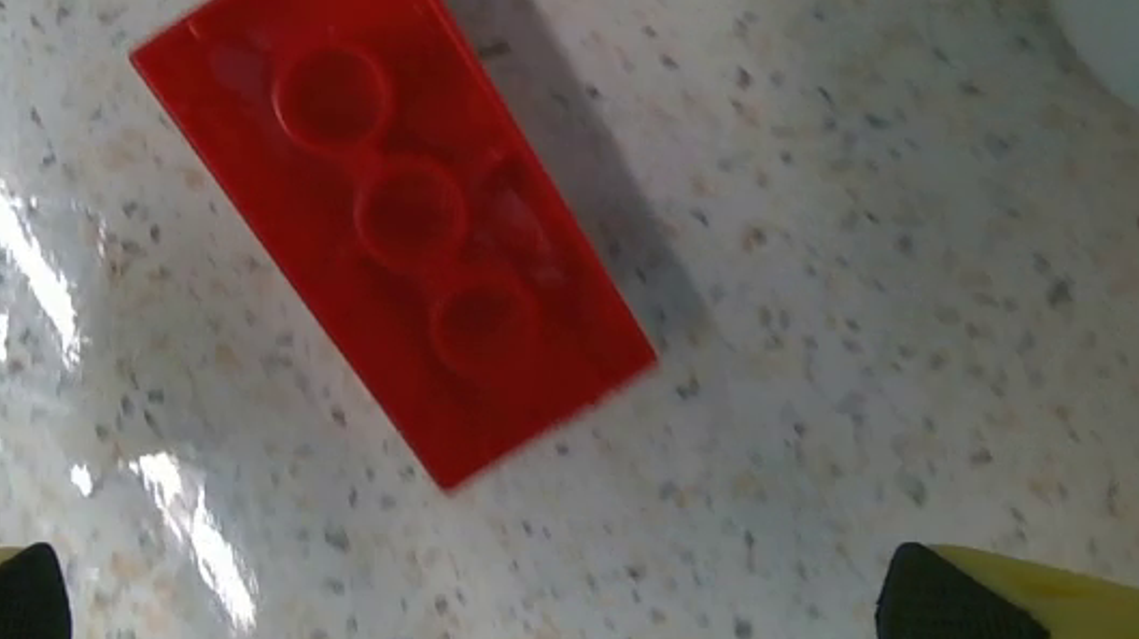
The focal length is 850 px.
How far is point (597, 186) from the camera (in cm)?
12.0
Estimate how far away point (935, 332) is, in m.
0.131
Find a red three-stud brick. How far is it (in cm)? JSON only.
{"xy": [392, 278], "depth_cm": 9.9}
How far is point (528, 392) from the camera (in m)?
0.103
